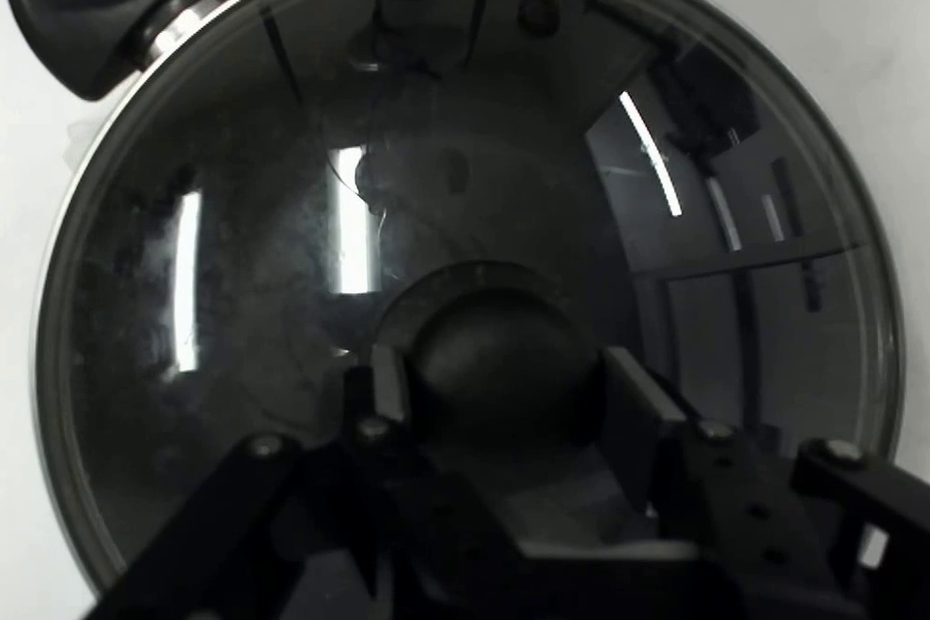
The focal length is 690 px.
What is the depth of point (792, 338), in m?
0.209
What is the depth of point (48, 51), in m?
0.212
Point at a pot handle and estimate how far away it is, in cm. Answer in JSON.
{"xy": [93, 19], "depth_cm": 20.8}
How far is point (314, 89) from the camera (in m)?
0.204
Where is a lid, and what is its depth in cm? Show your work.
Pixel: (416, 139)
Endpoints: (44, 294), (874, 224)
Size in the image = √((874 - 44)² + (294 - 224)²) = 833 px
Actual size ≈ 24.2 cm
Distance = focal length × actual size / size in the image = 690 × 24.2 / 833 = 20.0 cm
